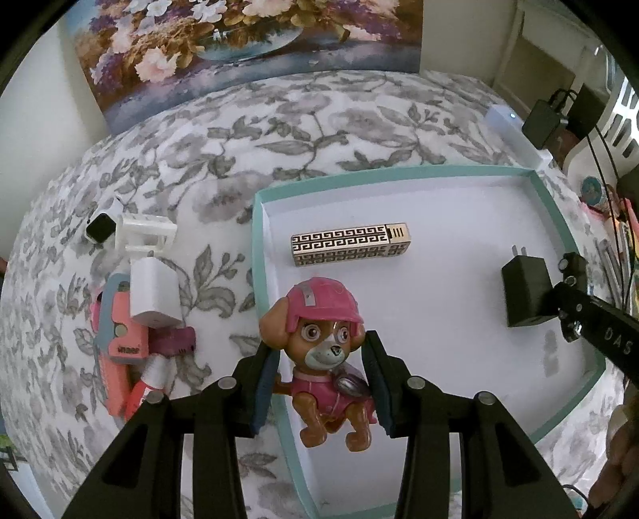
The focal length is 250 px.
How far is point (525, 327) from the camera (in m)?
0.144
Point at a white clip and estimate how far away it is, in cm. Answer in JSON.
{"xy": [144, 232], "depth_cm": 15.7}
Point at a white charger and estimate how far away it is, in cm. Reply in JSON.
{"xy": [153, 291], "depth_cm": 13.6}
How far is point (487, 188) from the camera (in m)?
0.192
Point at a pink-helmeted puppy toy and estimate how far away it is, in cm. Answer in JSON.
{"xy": [323, 359], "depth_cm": 9.0}
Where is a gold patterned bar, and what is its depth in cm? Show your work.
Location: (350, 244)
Opposite edges: (291, 250), (410, 237)
Size in pixels = √((410 − 291)² + (250 − 237)²) = 120 px
Real size ≈ 7.9 cm
Distance from the camera = focal length × real size ÷ size in pixels = 250 × 7.9 ÷ 120 = 16.5 cm
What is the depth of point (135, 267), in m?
0.140
